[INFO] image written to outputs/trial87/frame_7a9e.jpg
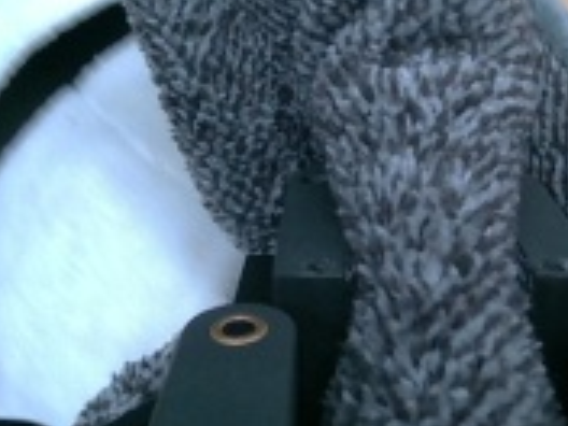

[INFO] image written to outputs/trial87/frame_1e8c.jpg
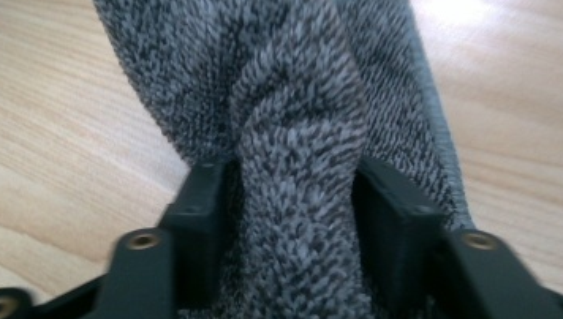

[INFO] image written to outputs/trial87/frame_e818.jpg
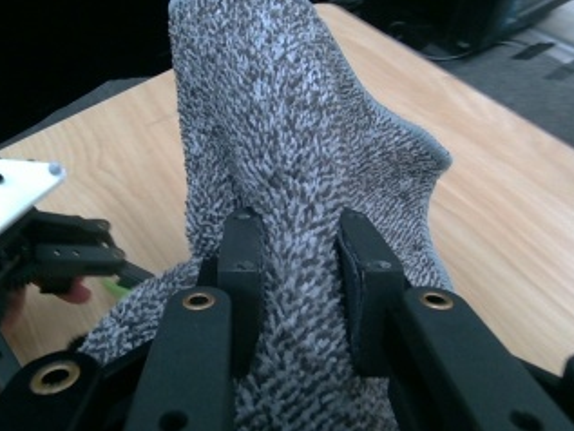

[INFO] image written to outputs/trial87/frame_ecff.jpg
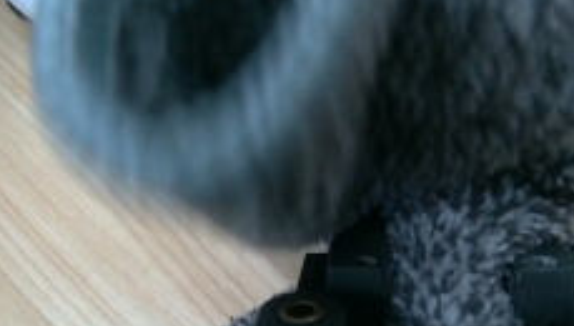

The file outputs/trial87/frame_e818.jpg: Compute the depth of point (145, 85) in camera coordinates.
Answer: 434 mm.
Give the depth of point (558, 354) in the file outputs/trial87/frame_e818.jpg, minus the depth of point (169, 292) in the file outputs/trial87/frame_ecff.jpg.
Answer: 89 mm.
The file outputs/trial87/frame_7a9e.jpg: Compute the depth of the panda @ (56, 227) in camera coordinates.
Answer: 126 mm.
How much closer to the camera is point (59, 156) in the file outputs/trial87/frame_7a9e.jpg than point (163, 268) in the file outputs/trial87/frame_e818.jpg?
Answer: 171 mm.
